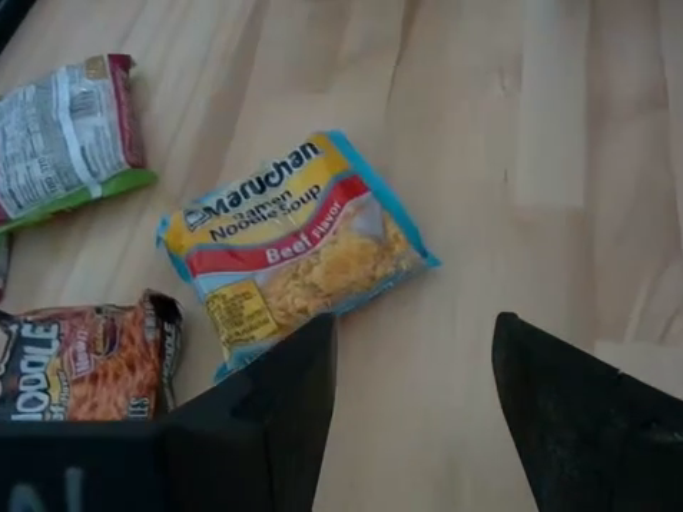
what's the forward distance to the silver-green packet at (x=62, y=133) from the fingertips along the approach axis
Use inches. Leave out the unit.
9.1
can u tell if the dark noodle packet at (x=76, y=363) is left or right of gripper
left
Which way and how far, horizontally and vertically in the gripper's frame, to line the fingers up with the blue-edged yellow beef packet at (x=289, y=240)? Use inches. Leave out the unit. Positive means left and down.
2.4, 0.9
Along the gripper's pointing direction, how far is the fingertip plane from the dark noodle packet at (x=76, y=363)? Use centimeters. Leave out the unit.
11.2
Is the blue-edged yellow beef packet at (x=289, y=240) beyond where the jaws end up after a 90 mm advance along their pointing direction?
Yep.
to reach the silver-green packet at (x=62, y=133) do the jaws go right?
Nope.
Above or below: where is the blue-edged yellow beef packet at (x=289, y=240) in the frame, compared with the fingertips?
Above.
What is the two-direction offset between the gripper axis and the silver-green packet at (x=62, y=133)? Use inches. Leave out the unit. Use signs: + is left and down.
9.1, -1.1
